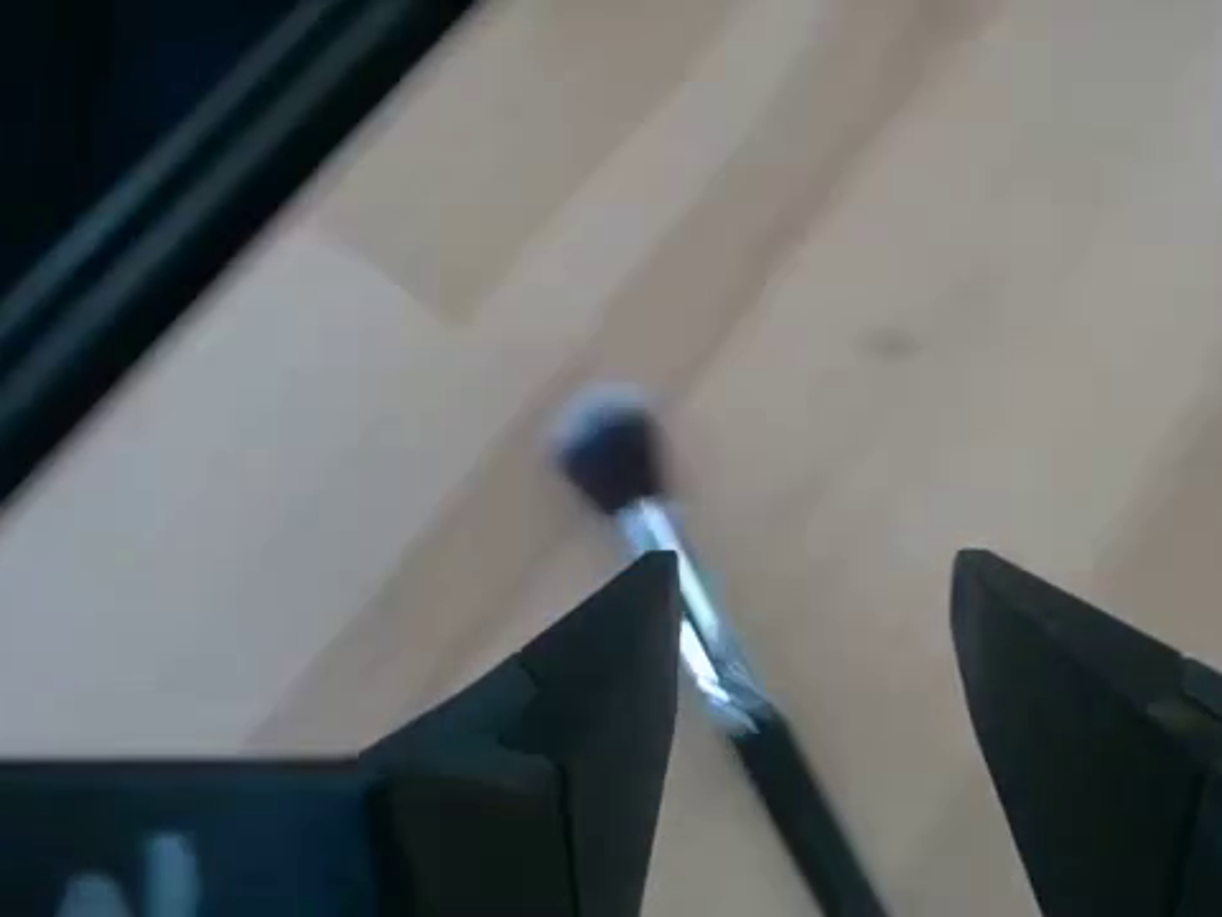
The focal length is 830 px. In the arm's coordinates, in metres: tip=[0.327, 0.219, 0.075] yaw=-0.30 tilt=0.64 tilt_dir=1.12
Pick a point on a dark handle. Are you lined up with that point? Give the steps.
Dark handle: pixel (772, 762)
Where the gripper would land if it went straight down: (734, 639)
Gap right in the picture ≈ 0.008 m
Gap up in the picture ≈ -0.025 m
Picture right, in the arm's axes = (cos(yaw), sin(yaw)) = (cos(-0.30), sin(-0.30)) = (0.955, -0.296)
Picture up, in the arm's axes = (-sin(yaw), cos(yaw)) = (0.296, 0.955)
Move = gap right · picture right + gap up · picture up = 0.008 · (0.955, -0.296) + (-0.025) · (0.296, 0.955) = (0.000, -0.026) m
New position = tip + move = (0.327, 0.219) + (0.000, -0.026) = (0.327, 0.193) m
Length of the move = √(0.000² + (-0.026)²) = 0.026 m
Lined up (within 0.02 m)? 0.026 ≥ 0.02, so no
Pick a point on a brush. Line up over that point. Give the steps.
Brush: pixel (604, 444)
Where the gripper would land if it went straight down: (734, 639)
Gap right in the picture ≈ -0.030 m
Gap up in the picture ≈ 0.042 m
Picture right, in the arm's axes = (cos(yaw), sin(yaw)) = (cos(-0.30), sin(-0.30)) = (0.955, -0.296)
Picture up, in the arm's axes = (-sin(yaw), cos(yaw)) = (0.296, 0.955)
Move = gap right · picture right + gap up · picture up = -0.030 · (0.955, -0.296) + 0.042 · (0.296, 0.955) = (-0.016, 0.049) m
New position = tip + move = (0.327, 0.219) + (-0.016, 0.049) = (0.311, 0.268) m
Length of the move = √((-0.016)² + 0.049²) = 0.052 m
Already lined up (within 0.02 m)? 0.052 ≥ 0.02, so no
